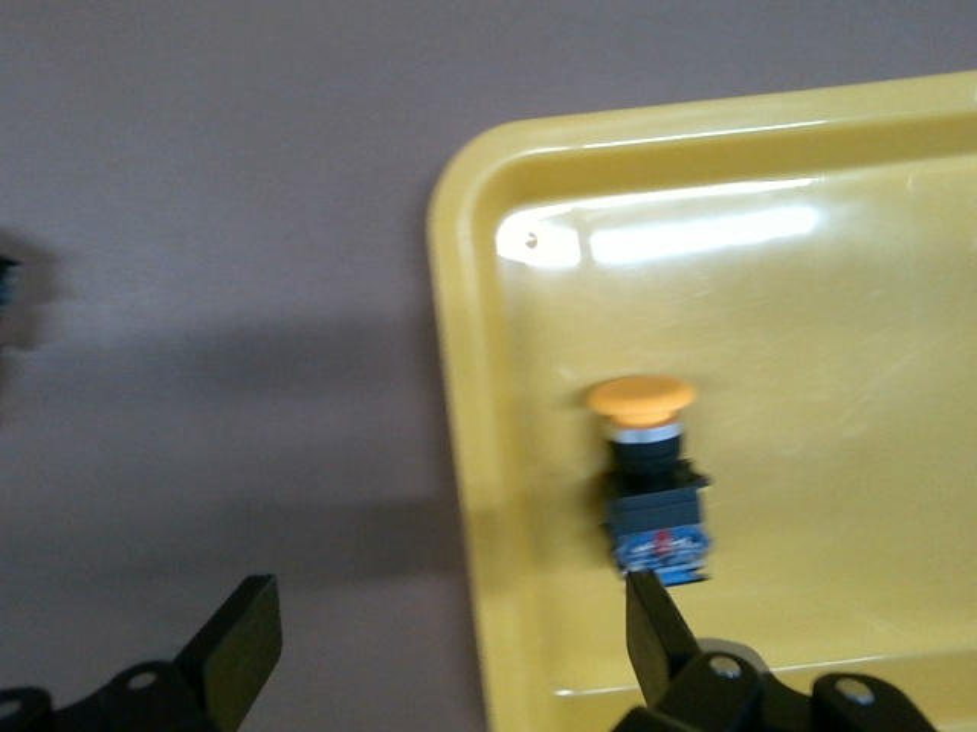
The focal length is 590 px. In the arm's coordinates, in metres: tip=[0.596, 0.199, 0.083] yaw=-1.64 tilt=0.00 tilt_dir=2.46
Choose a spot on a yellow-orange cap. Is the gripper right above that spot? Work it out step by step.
Yellow-orange cap: pixel (641, 400)
Where the gripper would land: (462, 508)
Offset right in the picture ≈ 0.067 m
Offset up in the picture ≈ 0.041 m
Picture right, in the arm's axes = (cos(yaw), sin(yaw)) = (cos(-1.64), sin(-1.64)) = (-0.069, -0.998)
Picture up, in the arm's axes = (-sin(yaw), cos(yaw)) = (0.998, -0.069)
Move = offset right × picture right + offset up × picture up = 0.067 × (-0.069, -0.998) + 0.041 × (0.998, -0.069) = (0.036, -0.070) m
Goal = tip + move = (0.596, 0.199) + (0.036, -0.070) = (0.632, 0.129) m
Length of the move = √(0.036² + (-0.070)²) = 0.079 m
Lined up (within 0.02 m)? 0.079 ≥ 0.02, so no
